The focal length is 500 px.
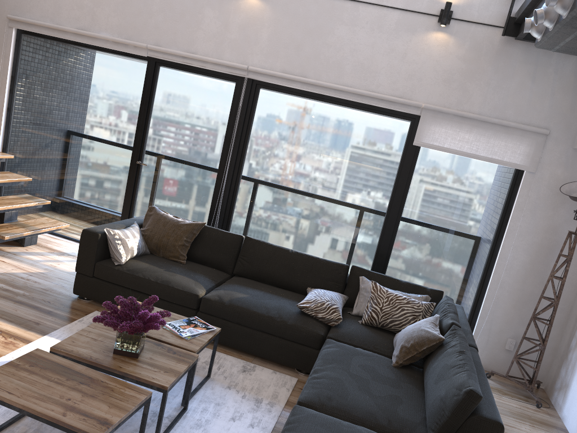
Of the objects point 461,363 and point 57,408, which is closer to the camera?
point 57,408

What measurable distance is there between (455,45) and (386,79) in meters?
0.62

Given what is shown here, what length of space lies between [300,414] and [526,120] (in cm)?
312

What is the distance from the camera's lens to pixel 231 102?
481 centimetres

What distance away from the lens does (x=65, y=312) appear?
371 centimetres

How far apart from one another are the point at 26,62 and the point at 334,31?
3.27m

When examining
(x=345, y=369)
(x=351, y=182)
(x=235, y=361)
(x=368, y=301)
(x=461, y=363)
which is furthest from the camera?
(x=351, y=182)

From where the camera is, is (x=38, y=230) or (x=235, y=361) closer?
(x=235, y=361)

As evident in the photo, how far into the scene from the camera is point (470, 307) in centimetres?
454

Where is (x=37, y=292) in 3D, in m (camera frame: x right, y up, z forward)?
(-1.97, -0.54, 3.93)

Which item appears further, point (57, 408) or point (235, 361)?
point (235, 361)

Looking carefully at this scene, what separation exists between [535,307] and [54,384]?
3.81 metres

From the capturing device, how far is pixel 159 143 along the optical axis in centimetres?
504

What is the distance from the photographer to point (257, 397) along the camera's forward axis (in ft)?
10.4

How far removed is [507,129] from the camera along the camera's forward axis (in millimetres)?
4188

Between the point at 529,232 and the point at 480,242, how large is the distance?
405 mm

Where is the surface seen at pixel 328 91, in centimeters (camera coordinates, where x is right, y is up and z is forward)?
(36, 119, 449)

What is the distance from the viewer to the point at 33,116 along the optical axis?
5.32 metres

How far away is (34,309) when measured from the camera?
12.0 ft

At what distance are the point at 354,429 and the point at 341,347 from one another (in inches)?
36.0

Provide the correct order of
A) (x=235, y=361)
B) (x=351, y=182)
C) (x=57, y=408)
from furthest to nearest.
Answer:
(x=351, y=182), (x=235, y=361), (x=57, y=408)

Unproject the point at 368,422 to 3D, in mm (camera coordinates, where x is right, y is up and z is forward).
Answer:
(405, -1006, 2536)

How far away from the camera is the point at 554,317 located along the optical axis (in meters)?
3.98
